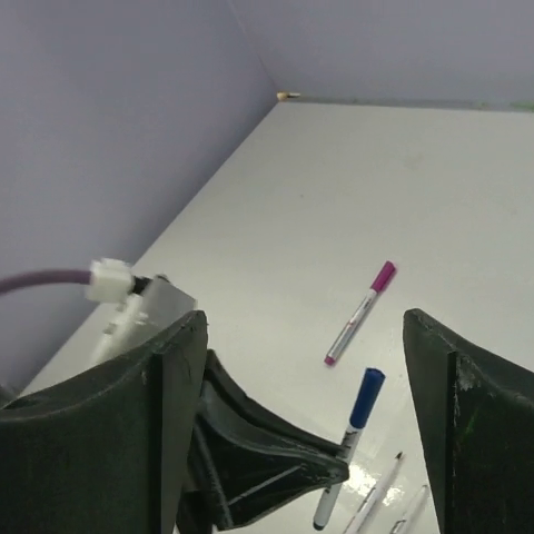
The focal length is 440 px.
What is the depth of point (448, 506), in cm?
9.9
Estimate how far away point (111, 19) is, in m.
0.66
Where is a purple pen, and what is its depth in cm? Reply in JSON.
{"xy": [387, 272], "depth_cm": 51.0}
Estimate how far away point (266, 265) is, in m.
0.62
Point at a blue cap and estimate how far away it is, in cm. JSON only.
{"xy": [373, 381], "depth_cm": 25.5}
